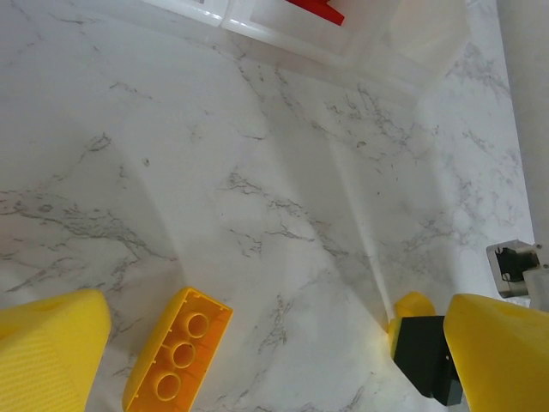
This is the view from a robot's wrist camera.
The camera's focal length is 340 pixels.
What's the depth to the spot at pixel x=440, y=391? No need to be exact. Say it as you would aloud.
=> Two hundred thirty-seven millimetres.
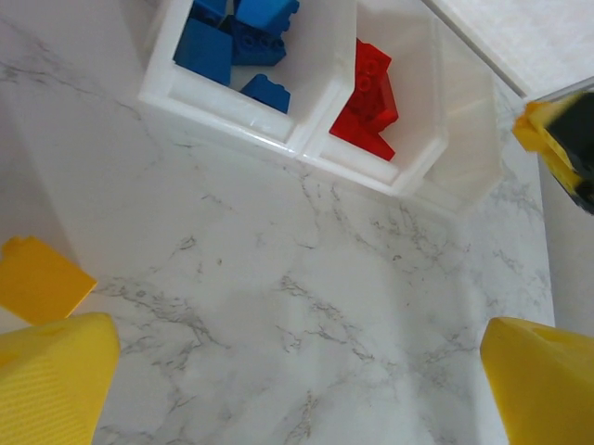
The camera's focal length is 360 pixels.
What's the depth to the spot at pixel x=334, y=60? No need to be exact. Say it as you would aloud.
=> Two hundred fifty-eight millimetres.
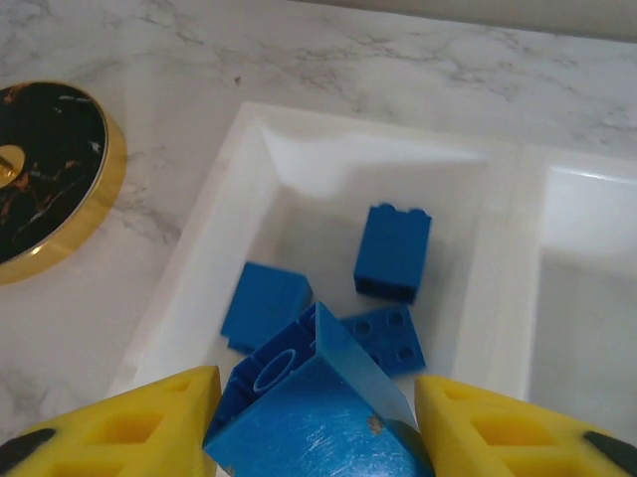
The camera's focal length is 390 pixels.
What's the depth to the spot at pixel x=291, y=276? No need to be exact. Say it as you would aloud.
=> One hundred eighty-nine millimetres.
